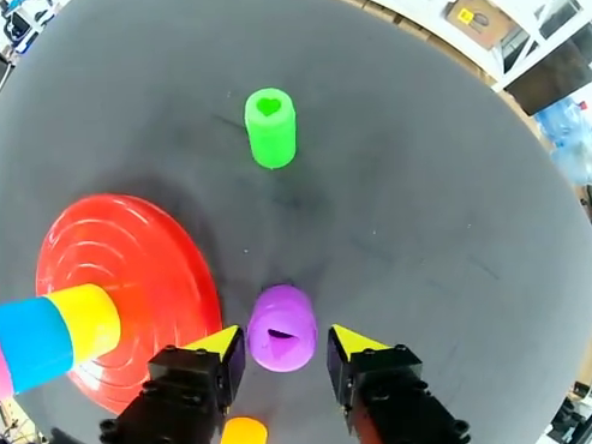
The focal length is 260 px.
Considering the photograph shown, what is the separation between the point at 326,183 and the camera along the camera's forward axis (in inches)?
6.24

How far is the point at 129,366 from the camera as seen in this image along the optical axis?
120 mm

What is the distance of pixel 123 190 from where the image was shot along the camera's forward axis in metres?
0.153

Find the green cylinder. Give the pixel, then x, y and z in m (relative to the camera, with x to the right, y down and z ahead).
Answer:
(271, 127), at (-0.011, -0.044, 0.113)

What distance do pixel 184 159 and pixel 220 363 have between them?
0.132m

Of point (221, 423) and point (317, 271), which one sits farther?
point (317, 271)

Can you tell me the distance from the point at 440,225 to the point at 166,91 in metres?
0.228

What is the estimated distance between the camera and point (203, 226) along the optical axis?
153 mm

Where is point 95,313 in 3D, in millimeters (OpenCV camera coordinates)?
(-120, 52, 109)

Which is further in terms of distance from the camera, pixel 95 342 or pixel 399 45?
pixel 399 45

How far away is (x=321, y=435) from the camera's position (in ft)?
0.462

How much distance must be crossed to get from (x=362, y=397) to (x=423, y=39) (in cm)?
28.1

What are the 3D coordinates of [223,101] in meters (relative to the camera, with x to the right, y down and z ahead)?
(-0.051, -0.087, 0.162)

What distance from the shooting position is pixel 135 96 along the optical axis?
0.161m

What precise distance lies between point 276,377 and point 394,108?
208 mm

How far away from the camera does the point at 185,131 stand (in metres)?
0.159

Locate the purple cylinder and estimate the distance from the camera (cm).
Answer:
(281, 329), 10.1 cm

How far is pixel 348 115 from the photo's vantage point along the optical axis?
0.164 meters
